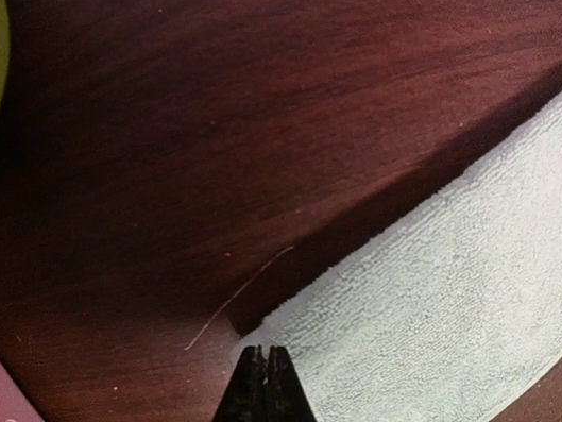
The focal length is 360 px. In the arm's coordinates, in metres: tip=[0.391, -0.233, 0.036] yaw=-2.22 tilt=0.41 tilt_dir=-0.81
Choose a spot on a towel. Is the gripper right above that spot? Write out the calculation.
Towel: at (441, 320)
Spot straight below the gripper: (259, 330)
Gap right in the image ≈ 0.069 m
Gap up in the image ≈ -0.002 m
Image right, in the arm's axes = (cos(yaw), sin(yaw)) = (cos(-2.22), sin(-2.22)) = (-0.605, -0.797)
Image up, in the arm's axes = (-sin(yaw), cos(yaw)) = (0.797, -0.605)
Move = gap right × image right + gap up × image up = 0.069 × (-0.605, -0.797) + (-0.002) × (0.797, -0.605) = (-0.043, -0.054) m
Goal = tip + move = (0.391, -0.233) + (-0.043, -0.054) = (0.348, -0.287) m
Length of the move = √((-0.043)² + (-0.054)²) = 0.069 m
Lined up (within 0.02 m)? 0.069 ≥ 0.02, so no
